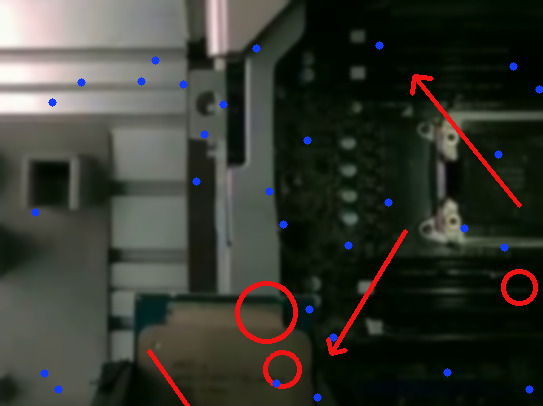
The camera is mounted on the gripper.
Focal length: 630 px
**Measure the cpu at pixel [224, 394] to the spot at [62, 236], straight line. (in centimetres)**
Approx. 23.0 cm.

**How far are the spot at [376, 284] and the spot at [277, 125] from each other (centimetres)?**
Approx. 10.3 cm.

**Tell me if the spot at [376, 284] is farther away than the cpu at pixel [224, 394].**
Yes.

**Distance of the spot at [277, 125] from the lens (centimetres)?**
Approx. 35.3 cm.

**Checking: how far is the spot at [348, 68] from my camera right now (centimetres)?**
Approx. 35.1 cm.

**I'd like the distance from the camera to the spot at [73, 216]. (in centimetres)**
Approx. 35.7 cm.

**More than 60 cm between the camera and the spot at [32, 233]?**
No.

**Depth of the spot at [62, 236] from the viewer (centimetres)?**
Approx. 35.7 cm.

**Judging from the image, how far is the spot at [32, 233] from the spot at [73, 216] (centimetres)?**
Approx. 2.6 cm.

